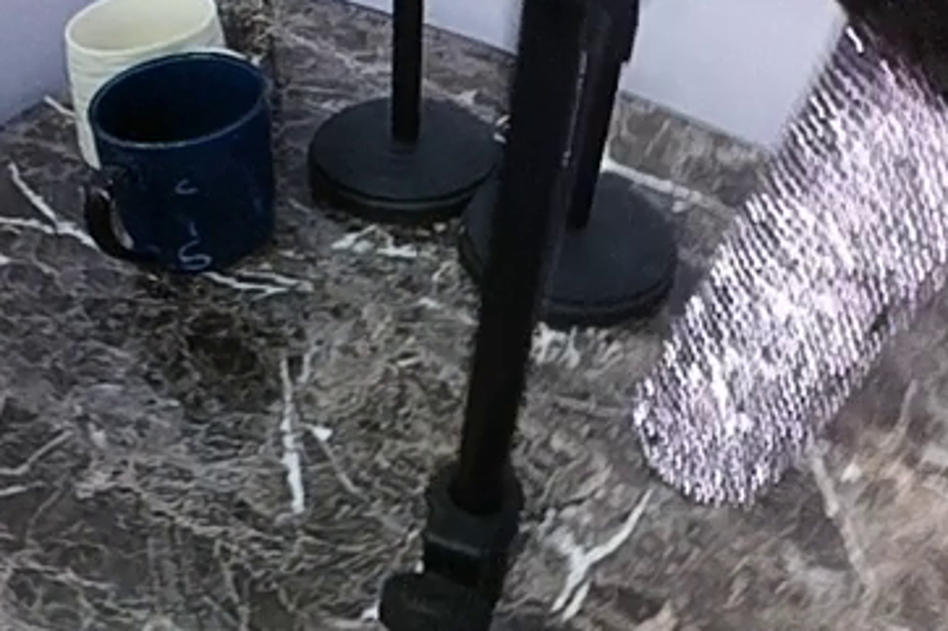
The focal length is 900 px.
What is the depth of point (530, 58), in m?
0.107
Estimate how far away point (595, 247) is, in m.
0.436
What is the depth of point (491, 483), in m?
0.166
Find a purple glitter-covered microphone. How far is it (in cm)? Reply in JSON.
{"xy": [886, 174], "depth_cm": 12.3}
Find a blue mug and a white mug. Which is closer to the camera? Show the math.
Blue mug: pixel (166, 153), depth ~ 38.1 cm
White mug: pixel (137, 24), depth ~ 49.9 cm
Comparison: 38.1 < 49.9
Closer to the camera: blue mug
